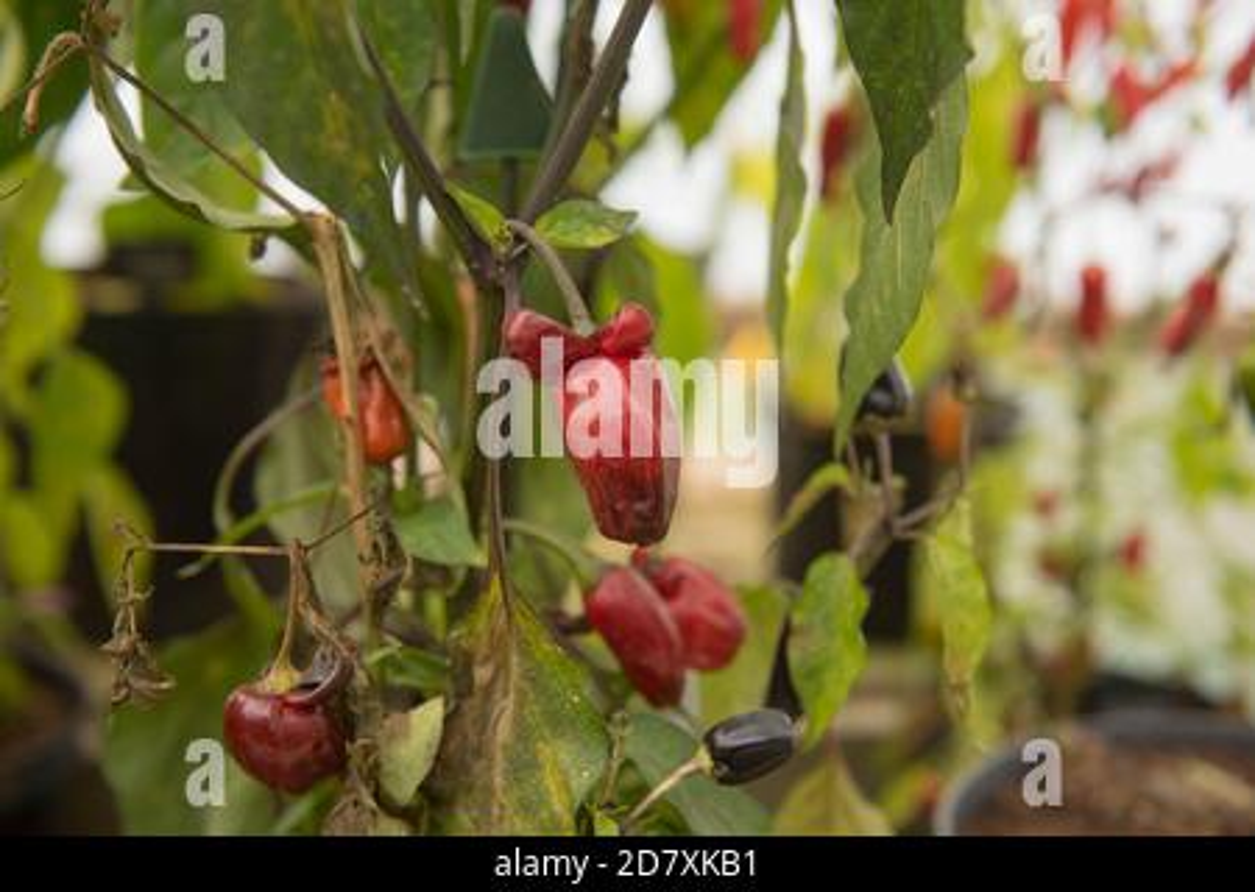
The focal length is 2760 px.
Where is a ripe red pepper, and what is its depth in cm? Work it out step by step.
Location: (612, 419)
Endpoints: (542, 316), (656, 539)
Apparent size = sqrt((656 - 542)**2 + (539 - 316)**2) = 250 px
Actual size ~ 4.4 cm
Depth = focal length * actual size / apparent size = 2760 * 4.4 / 250 = 48.6 cm
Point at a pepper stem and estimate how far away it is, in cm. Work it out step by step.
Location: (556, 277)
Endpoints: (520, 221), (592, 330)
Apparent size = sqrt((592 - 520)**2 + (330 - 221)**2) = 131 px
Actual size ~ 2.3 cm
Depth = focal length * actual size / apparent size = 2760 * 2.3 / 131 = 48.5 cm
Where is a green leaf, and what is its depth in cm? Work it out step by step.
Location: (896, 255)
Endpoints: (838, 450), (957, 79)
Apparent size = sqrt((957 - 838)**2 + (450 - 79)**2) = 390 px
Actual size ~ 7.4 cm
Depth = focal length * actual size / apparent size = 2760 * 7.4 / 390 = 52.4 cm
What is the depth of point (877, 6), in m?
0.481
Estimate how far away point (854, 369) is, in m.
0.535
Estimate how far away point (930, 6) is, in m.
0.484
